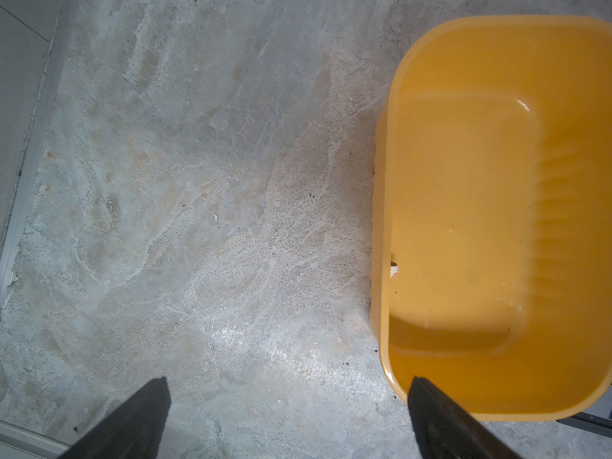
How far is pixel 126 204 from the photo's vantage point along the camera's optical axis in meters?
0.229

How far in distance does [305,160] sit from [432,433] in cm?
19.8

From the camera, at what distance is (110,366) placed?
23.1 cm

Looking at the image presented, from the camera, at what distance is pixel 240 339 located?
236mm

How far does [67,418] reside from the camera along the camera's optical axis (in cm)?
23.0

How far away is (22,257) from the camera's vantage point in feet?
0.739

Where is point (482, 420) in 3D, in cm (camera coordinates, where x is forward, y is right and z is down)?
(18.3, 12.5, 12.6)

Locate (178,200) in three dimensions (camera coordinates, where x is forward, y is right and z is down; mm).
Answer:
(231, -119, -25)

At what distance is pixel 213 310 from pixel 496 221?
0.269 meters

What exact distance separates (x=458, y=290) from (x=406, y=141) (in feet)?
0.440

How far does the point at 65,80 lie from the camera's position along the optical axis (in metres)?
0.225

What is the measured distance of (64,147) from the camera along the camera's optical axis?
22.6cm

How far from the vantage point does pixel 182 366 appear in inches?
9.21

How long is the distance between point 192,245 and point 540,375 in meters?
0.309
